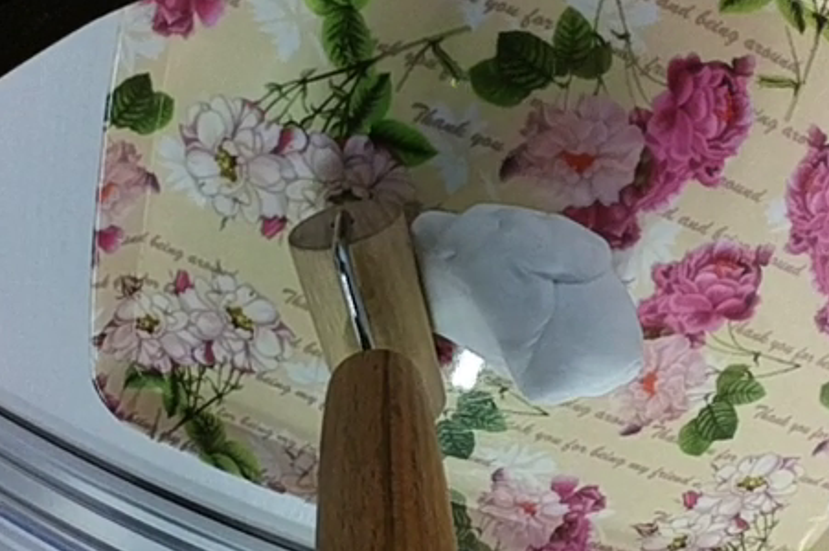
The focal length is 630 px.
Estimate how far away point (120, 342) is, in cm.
21.4
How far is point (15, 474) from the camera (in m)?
0.252
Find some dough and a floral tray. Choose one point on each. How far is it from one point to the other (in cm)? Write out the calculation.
Dough: pixel (522, 287), depth ≈ 15.3 cm
Floral tray: pixel (429, 15), depth ≈ 15.6 cm
Gap across the image ≈ 7.4 cm
Depth gap = 15.6 − 15.3 = 0.3 cm
Straight-line distance = √(gap across the image² + depth gap²) = √(7.4² + 0.3²) = 7.4 cm
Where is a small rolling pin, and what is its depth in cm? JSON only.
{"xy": [383, 504], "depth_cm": 9.2}
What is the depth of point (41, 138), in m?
0.193
